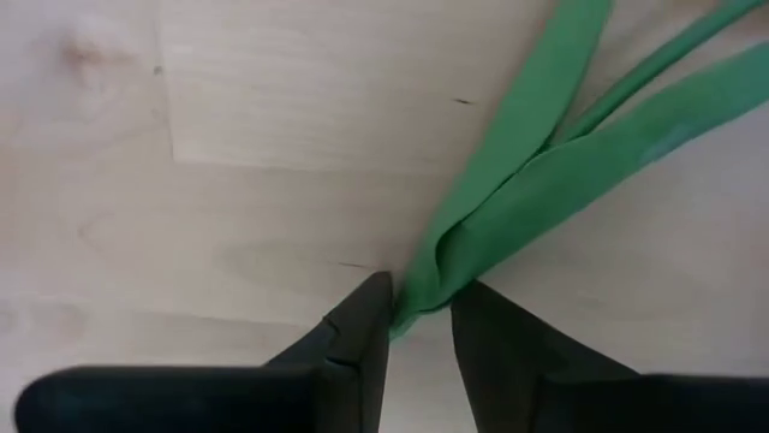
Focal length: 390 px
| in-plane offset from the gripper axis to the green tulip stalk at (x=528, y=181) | 1.0 in right, 1.2 in up |
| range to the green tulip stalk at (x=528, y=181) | 3.8 in |
